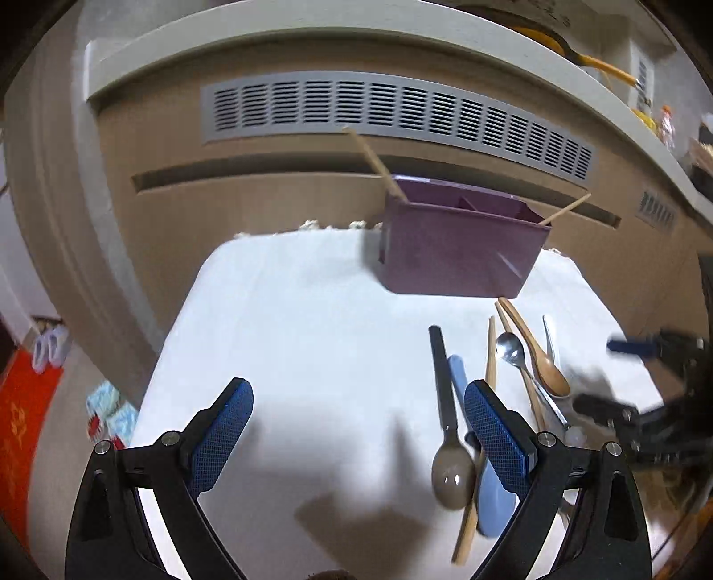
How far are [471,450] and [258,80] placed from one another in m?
0.421

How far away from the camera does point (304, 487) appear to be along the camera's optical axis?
0.146 m

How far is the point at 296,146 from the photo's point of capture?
0.943 feet

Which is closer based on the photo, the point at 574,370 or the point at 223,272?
the point at 574,370

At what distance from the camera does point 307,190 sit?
334 mm

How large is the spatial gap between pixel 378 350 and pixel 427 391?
0.056m

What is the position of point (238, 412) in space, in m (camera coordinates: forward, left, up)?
(0.091, 0.045, -0.042)

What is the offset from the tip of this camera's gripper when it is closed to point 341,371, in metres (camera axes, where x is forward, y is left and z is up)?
(0.087, 0.013, -0.022)

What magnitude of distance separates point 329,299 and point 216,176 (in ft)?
0.776

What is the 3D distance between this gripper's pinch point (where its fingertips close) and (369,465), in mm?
82

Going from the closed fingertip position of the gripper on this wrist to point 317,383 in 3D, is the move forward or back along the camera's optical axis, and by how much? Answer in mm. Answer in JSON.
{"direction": "forward", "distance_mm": 77}

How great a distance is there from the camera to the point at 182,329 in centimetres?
23.2

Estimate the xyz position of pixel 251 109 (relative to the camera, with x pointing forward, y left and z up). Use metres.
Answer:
(0.250, 0.127, 0.229)

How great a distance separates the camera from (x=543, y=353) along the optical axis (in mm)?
231

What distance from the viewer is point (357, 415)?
190 mm

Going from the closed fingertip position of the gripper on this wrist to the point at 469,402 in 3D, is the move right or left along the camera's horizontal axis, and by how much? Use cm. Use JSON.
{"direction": "right", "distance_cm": 4.7}

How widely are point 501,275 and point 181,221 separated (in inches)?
17.32

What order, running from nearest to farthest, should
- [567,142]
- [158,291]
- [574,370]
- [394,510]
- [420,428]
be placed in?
[394,510] → [420,428] → [574,370] → [567,142] → [158,291]

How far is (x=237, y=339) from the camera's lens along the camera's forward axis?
23.1cm

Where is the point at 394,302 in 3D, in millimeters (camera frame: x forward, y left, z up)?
(284, -39, -1)

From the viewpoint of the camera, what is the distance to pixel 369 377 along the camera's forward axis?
0.708 ft

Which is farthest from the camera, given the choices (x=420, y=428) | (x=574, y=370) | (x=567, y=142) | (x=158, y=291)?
(x=158, y=291)

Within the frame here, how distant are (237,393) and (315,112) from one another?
306 mm

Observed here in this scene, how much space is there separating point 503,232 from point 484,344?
114 millimetres

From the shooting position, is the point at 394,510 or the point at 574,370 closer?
the point at 394,510

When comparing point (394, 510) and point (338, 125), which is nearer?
point (394, 510)

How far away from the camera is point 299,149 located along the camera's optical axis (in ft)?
0.953
